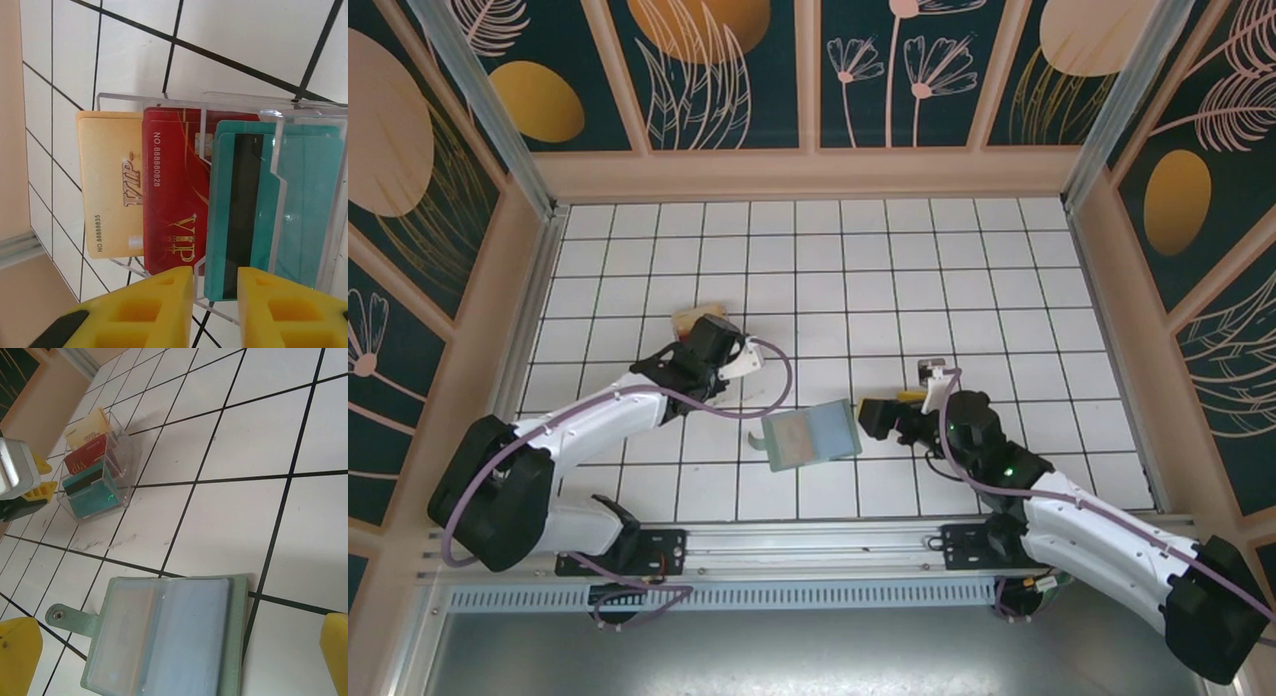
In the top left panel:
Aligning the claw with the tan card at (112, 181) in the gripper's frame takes 2 in left and 0 in up.
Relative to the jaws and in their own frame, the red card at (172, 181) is 1 in left, 0 in up and 2 in forward.
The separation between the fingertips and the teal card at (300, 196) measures 2 in.
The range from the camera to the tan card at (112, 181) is 6 in.
